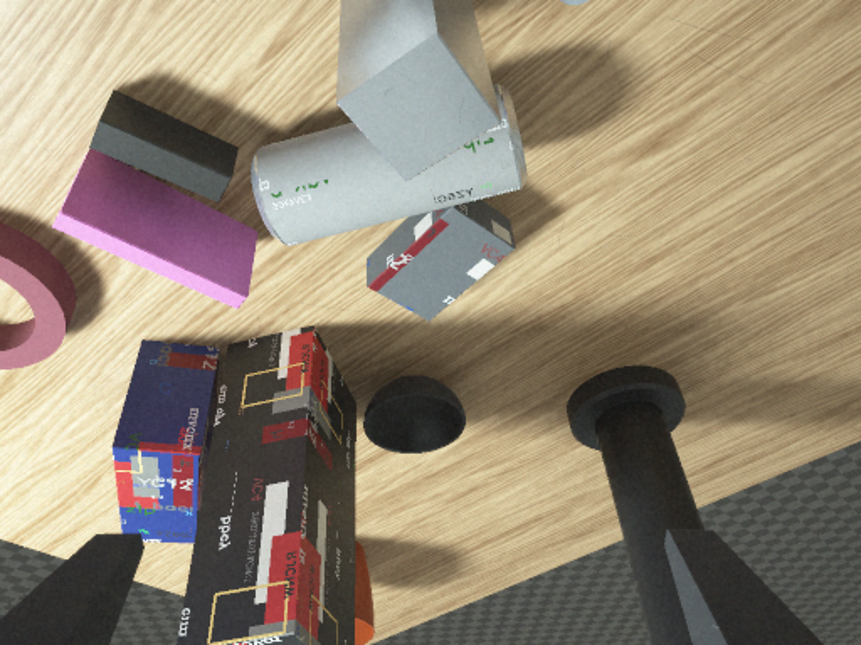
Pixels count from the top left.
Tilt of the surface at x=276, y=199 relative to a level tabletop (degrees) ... 31°
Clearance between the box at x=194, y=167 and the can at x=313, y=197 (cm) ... 1.2 cm
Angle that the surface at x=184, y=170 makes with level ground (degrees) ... 1°
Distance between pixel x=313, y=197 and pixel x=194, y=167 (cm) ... 6.4 cm
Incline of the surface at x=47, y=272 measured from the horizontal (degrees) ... 89°
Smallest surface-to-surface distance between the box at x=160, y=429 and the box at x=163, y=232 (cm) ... 9.9 cm
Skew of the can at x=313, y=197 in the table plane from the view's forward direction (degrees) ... 79°
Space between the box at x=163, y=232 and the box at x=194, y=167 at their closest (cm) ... 2.1 cm
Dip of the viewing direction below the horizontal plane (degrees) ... 43°
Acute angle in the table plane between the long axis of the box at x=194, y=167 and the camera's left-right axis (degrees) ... 33°
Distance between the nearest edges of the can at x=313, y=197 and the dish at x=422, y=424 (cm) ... 15.8 cm
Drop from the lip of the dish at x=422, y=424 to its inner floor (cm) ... 2.4 cm
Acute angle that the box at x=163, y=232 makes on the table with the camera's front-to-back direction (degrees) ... 48°
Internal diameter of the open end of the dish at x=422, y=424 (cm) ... 7.1 cm
